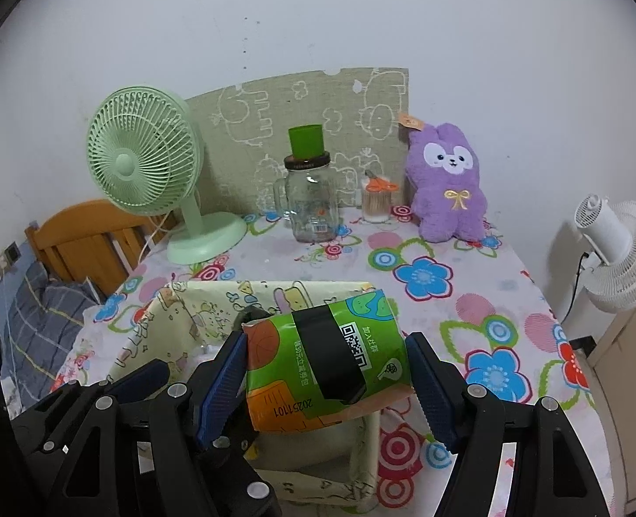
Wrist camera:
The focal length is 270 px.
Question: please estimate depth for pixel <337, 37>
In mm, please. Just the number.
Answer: 363

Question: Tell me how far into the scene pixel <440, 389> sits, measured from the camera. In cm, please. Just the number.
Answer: 7.2

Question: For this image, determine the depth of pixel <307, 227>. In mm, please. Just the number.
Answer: 428

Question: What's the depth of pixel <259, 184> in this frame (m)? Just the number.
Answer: 0.549

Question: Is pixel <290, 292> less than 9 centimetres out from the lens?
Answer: No

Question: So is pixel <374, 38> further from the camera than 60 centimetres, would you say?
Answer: No

